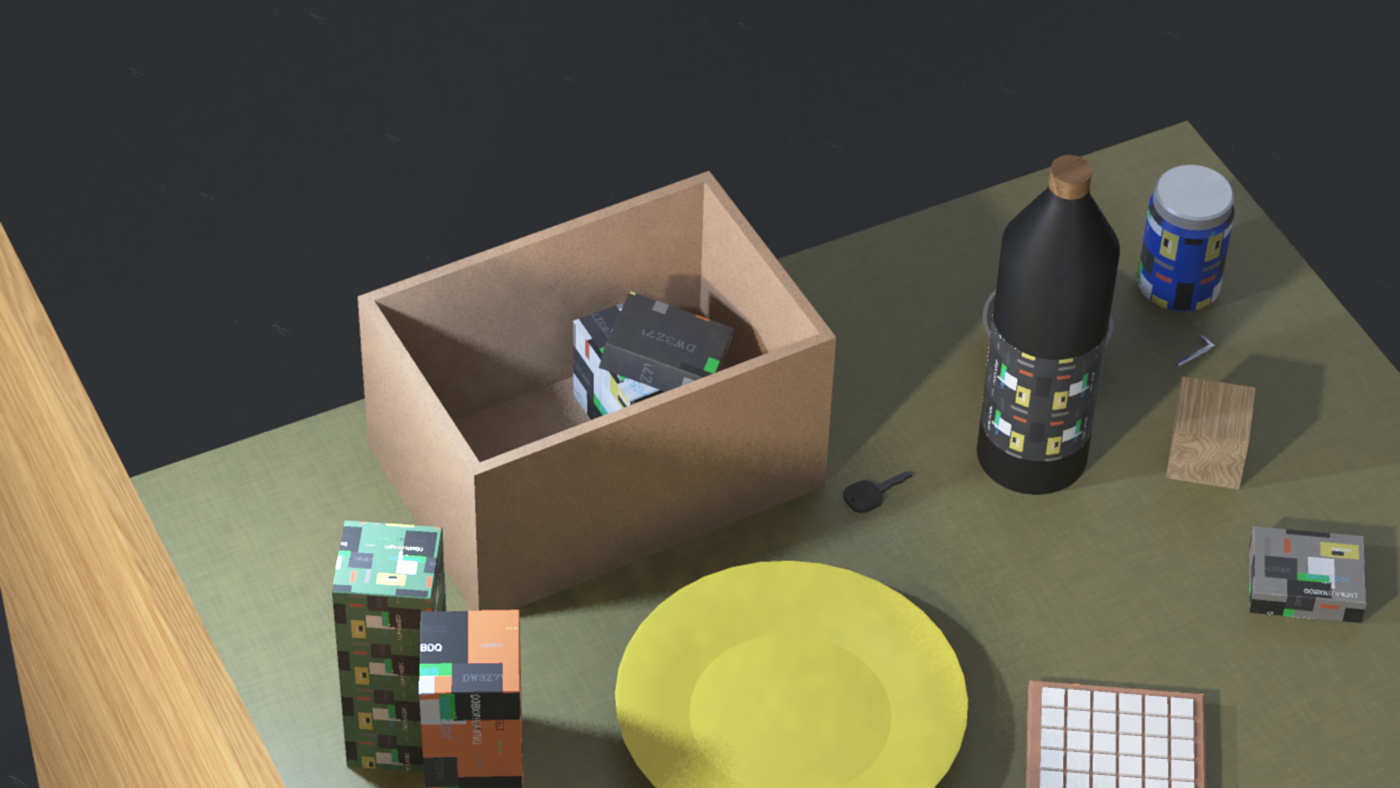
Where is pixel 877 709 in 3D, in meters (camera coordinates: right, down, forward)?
(0.131, 0.233, 2.619)

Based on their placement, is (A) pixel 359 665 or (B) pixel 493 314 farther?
(B) pixel 493 314

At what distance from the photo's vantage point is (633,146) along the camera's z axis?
4004 millimetres

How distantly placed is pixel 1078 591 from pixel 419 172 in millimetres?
1456

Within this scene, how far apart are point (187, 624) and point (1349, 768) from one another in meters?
0.931

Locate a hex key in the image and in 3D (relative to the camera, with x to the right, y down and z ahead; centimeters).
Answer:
(1197, 353), at (40.3, -3.3, 287.0)

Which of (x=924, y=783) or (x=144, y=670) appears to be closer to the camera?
(x=144, y=670)

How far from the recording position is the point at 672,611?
2.655 metres

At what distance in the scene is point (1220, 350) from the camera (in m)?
2.878

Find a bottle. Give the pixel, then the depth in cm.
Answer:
(1048, 336), 263.6 cm

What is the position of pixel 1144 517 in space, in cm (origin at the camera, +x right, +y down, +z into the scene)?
(34.6, 9.6, 275.6)

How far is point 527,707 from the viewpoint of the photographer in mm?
2618

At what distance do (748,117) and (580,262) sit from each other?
1.320 meters

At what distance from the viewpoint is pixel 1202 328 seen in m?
2.895

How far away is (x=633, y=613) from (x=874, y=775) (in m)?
0.234

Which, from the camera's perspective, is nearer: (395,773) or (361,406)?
(395,773)

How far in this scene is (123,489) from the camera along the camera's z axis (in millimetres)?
2181

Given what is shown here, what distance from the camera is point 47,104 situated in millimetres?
4028

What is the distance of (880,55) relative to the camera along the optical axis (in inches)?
162.07
